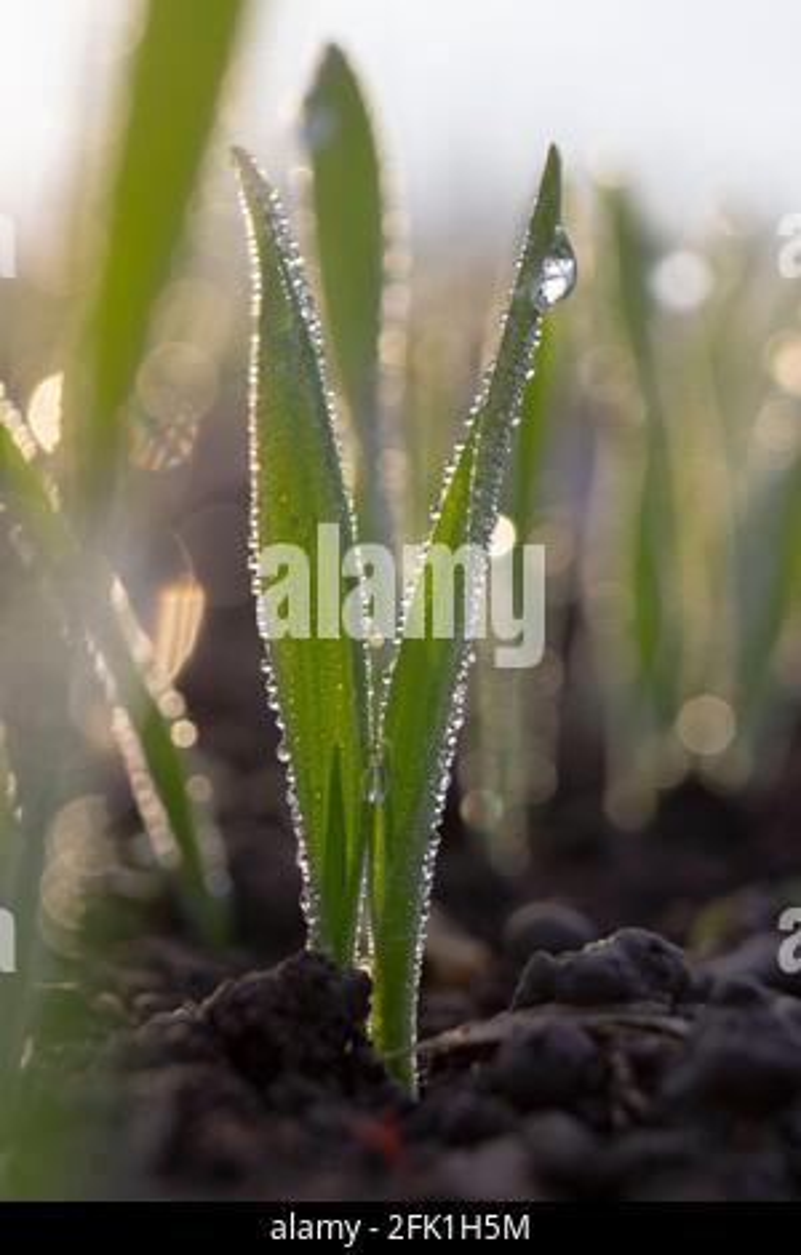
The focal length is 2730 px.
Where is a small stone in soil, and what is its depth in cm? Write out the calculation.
Pixel: (607, 973)
Opposite edges: (519, 983), (684, 962)
Size in pixels = √((684 − 519)² + (983 − 962)²) = 166 px
Physical size ≈ 1.2 cm
Depth = focal length × physical size / size in pixels = 2730 × 1.2 / 166 = 19.7 cm
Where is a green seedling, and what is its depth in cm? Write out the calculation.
Pixel: (332, 679)
Opposite edges: (260, 174), (396, 1072)
Size in pixels = √((396 − 260)² + (1072 − 174)²) = 908 px
Physical size ≈ 6.7 cm
Depth = focal length × physical size / size in pixels = 2730 × 6.7 / 908 = 20.1 cm
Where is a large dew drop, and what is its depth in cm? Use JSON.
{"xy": [556, 273], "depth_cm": 20.4}
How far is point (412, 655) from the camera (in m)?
0.199
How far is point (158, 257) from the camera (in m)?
0.177
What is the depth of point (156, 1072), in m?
0.188
